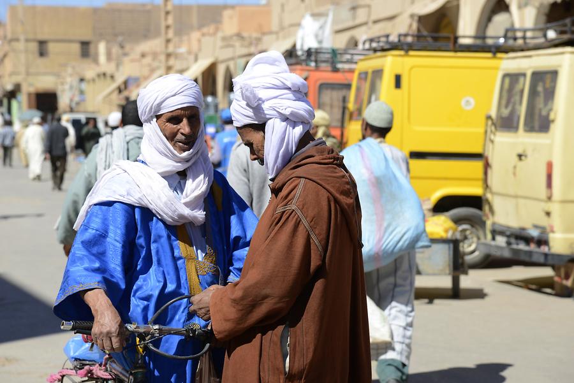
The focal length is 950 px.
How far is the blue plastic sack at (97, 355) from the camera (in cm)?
353.3
